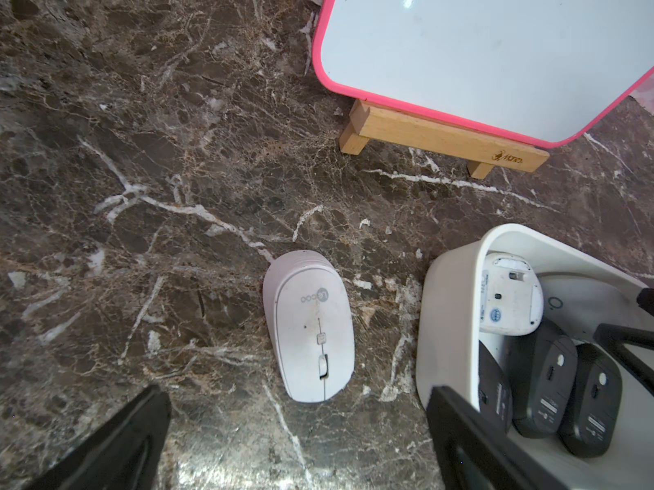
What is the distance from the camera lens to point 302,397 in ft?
0.60

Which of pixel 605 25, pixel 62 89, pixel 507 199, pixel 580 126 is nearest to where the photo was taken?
pixel 62 89

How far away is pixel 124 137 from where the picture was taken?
0.18 meters

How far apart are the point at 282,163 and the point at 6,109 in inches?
7.03

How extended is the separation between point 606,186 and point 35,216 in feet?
2.06

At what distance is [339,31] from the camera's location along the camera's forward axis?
0.17 meters

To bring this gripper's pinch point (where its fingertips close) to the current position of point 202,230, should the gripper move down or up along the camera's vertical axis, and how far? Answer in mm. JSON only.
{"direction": "up", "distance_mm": 60}

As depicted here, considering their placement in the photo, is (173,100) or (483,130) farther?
(483,130)

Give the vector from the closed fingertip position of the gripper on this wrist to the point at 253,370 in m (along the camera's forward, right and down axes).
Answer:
(0.091, -0.042, 0.031)

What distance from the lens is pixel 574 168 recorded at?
400mm

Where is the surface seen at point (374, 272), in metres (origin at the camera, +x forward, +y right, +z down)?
(0.242, 0.039, 0.023)

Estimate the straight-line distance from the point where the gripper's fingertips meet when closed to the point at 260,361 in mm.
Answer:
104

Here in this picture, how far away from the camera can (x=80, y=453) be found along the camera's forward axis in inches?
2.24

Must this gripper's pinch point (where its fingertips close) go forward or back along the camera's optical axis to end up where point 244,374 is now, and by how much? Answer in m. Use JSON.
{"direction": "forward", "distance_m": 0.088}

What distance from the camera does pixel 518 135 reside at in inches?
10.56

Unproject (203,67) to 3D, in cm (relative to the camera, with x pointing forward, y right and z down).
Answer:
(21.0, -10.0, -13.4)

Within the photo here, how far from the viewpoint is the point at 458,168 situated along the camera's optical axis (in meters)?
0.31

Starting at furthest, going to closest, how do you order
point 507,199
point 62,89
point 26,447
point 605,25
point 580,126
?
point 507,199 > point 580,126 > point 605,25 > point 62,89 > point 26,447

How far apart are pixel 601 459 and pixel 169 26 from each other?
49.8 cm

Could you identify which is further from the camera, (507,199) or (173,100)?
(507,199)

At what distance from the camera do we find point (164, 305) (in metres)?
0.17

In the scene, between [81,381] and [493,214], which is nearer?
[81,381]

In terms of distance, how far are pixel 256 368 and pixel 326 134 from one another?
189 mm

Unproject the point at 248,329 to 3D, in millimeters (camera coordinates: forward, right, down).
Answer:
(189, -56, 56)

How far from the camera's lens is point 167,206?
0.591 ft

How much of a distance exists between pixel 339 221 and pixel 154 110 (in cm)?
16.1

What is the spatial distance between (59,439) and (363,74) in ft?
0.91
